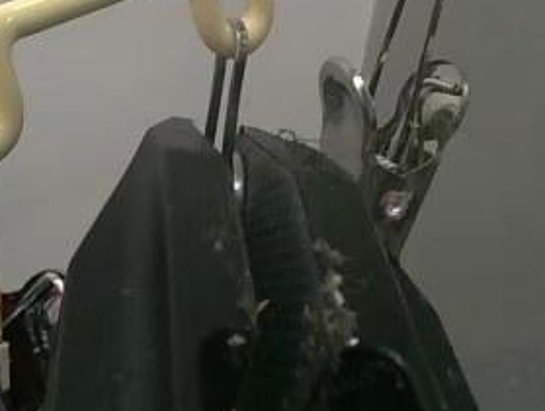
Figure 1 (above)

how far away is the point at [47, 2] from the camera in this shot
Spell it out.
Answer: four inches
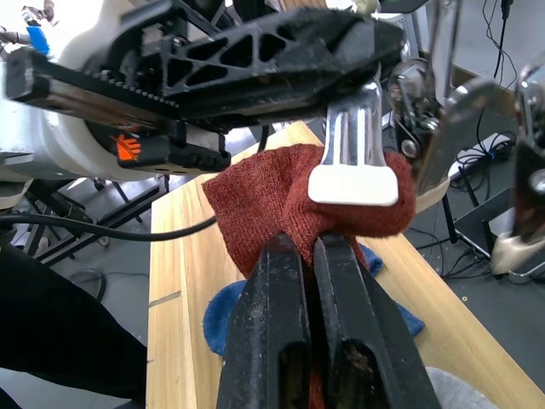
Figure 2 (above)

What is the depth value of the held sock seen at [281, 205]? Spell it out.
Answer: four inches
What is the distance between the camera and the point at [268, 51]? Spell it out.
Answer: four inches
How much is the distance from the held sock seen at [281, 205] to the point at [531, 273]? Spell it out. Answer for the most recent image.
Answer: thirty-seven inches
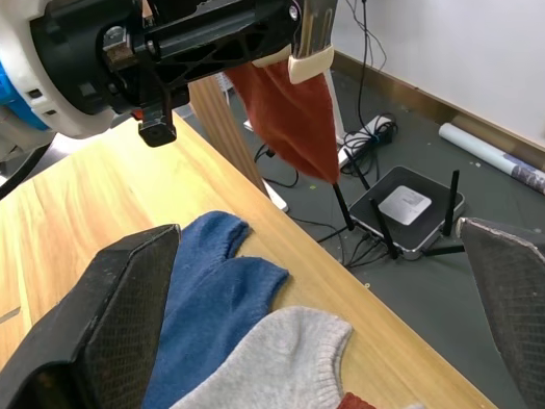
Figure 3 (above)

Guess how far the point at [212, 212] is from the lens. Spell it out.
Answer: sixteen inches
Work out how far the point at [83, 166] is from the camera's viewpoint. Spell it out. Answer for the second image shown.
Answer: six inches
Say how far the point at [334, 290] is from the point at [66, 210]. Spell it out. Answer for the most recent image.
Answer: fourteen inches
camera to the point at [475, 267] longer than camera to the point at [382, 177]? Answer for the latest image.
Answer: no
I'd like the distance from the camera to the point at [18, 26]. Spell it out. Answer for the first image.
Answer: four inches
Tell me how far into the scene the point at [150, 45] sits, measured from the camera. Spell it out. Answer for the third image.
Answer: six inches
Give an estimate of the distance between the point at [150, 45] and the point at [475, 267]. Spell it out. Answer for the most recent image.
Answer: five inches
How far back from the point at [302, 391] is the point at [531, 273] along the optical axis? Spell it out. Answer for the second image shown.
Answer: twenty-nine inches
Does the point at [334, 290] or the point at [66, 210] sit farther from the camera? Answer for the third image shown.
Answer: the point at [66, 210]
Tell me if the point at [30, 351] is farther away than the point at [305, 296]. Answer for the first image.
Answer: yes
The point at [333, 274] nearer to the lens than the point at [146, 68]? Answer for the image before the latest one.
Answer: yes
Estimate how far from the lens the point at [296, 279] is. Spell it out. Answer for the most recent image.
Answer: thirteen inches
